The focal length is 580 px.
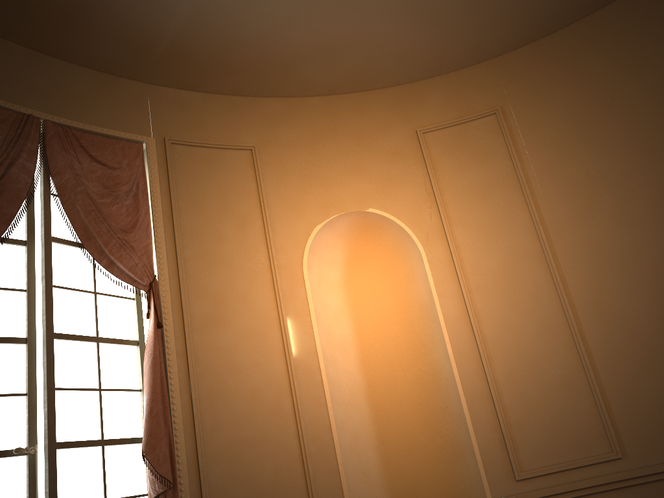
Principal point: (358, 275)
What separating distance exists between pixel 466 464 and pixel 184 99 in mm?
3439

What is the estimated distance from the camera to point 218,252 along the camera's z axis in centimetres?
405

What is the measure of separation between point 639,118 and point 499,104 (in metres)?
1.06

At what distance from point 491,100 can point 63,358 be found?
12.2ft

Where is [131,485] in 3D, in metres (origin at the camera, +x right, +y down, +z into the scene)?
(-1.33, 1.23, 3.37)

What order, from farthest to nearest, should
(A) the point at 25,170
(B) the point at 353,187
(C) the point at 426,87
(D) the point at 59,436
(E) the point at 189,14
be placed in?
1. (C) the point at 426,87
2. (B) the point at 353,187
3. (E) the point at 189,14
4. (A) the point at 25,170
5. (D) the point at 59,436

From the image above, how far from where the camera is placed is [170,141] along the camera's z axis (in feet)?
13.8

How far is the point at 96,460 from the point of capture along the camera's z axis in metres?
3.25

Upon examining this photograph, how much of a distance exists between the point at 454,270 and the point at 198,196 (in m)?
1.97

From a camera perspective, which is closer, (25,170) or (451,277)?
(25,170)

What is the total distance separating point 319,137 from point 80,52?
5.93 ft

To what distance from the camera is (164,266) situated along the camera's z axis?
150 inches

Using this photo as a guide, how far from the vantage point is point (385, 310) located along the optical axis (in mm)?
4681

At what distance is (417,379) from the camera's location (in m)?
4.44

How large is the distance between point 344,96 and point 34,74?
232 cm

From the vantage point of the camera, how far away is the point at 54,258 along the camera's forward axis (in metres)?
3.49

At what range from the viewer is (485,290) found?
14.1 feet

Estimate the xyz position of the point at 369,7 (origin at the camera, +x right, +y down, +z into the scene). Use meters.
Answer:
(0.08, -1.91, 4.09)

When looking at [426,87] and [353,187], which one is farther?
[426,87]

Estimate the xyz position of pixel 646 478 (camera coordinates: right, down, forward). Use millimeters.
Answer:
(1848, 1303, 3686)

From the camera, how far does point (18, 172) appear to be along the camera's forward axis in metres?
3.41

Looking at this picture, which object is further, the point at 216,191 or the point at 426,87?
the point at 426,87

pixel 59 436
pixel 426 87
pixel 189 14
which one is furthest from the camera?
pixel 426 87
